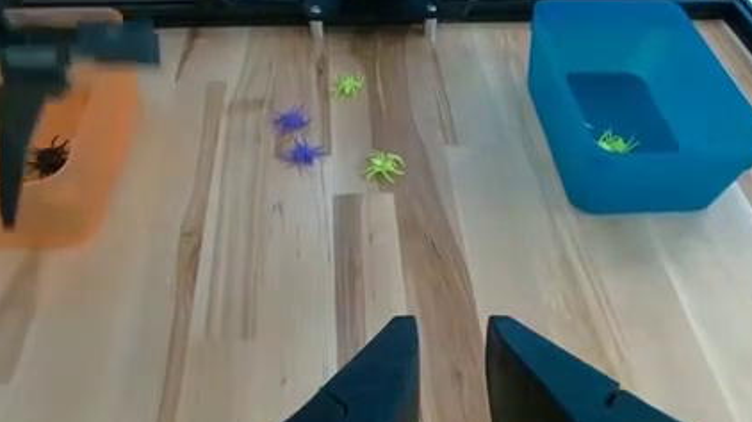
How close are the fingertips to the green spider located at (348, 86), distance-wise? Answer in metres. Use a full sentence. The distance from the fingertips to the green spider located at (348, 86) is 0.421 m.
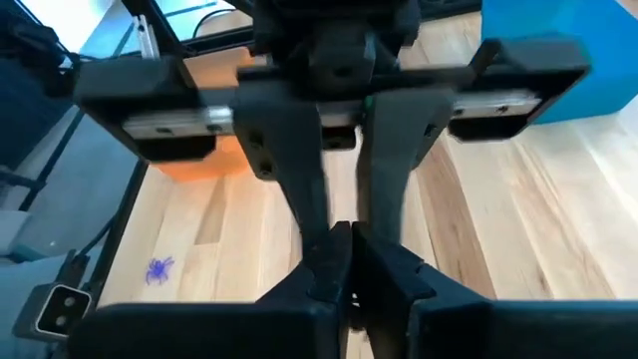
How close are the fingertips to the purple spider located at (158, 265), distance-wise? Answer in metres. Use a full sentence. The distance from the fingertips to the purple spider located at (158, 265) is 0.332 m.
